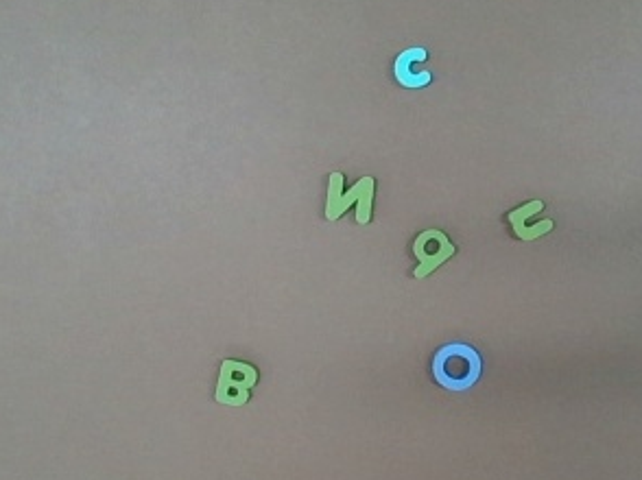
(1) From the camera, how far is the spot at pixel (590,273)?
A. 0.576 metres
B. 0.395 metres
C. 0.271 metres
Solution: A
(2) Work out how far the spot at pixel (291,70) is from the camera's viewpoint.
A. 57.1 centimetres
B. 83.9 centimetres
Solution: A
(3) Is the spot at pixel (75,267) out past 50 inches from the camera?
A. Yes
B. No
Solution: B
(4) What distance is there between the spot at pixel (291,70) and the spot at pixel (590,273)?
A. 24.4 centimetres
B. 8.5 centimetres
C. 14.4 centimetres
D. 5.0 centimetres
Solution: A
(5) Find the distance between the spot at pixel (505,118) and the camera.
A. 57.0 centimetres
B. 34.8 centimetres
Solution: A
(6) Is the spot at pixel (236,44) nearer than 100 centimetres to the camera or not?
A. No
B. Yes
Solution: B
